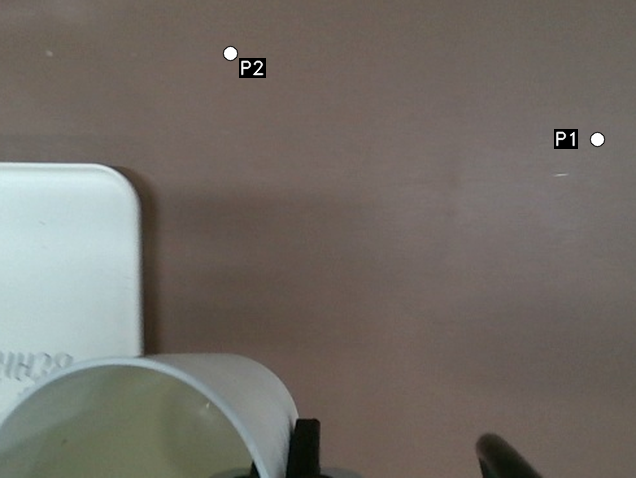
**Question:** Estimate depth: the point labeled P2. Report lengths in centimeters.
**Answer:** 36.8 centimetres

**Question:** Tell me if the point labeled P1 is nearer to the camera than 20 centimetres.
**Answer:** No

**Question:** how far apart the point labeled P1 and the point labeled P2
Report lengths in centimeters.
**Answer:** 26.7 centimetres

